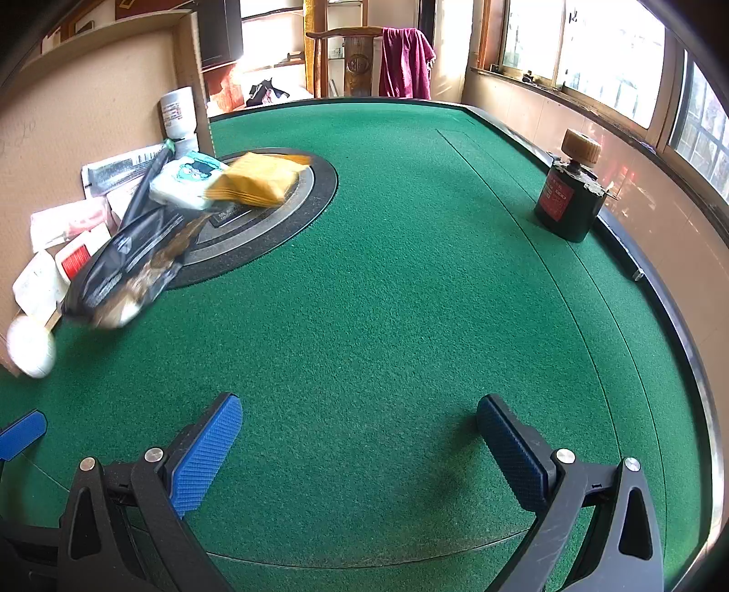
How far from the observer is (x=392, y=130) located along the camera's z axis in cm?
33.1

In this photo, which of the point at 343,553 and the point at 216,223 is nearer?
the point at 343,553

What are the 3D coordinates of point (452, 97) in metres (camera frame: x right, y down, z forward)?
(0.597, -1.405, 1.329)

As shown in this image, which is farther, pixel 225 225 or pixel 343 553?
pixel 225 225

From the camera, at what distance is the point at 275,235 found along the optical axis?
0.607 ft

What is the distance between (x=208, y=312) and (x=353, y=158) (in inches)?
8.56

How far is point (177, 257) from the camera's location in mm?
161

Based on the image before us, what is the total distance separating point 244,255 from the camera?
173mm

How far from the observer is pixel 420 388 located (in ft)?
0.40

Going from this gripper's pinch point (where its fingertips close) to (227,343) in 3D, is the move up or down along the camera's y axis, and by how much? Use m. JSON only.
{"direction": "up", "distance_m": 0.022}

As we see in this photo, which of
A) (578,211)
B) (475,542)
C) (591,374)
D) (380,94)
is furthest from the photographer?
(380,94)

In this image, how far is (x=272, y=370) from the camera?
0.13 m

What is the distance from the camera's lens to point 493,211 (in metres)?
0.21

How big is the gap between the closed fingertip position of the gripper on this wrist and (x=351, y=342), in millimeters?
25

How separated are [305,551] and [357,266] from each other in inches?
5.91

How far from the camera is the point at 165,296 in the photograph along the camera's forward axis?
153mm

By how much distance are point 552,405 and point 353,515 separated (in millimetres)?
107

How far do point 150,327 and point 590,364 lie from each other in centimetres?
26.8

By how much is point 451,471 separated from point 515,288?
0.12 m

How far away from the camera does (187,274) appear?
16.3cm

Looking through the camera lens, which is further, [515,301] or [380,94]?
[380,94]

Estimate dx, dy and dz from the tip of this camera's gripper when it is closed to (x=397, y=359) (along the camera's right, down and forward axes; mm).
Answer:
(17, -16, 0)

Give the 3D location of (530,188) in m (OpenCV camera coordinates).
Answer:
(0.190, -0.141, 0.247)

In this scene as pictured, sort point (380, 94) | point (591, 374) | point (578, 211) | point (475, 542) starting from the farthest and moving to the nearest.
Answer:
point (380, 94) > point (578, 211) > point (591, 374) > point (475, 542)

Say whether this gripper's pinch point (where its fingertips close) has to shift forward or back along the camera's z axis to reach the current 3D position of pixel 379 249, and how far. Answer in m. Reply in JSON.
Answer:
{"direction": "forward", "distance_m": 0.046}

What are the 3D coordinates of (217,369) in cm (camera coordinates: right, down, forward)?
(-7.0, 2.7, 12.5)

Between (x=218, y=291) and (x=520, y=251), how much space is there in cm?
20.8
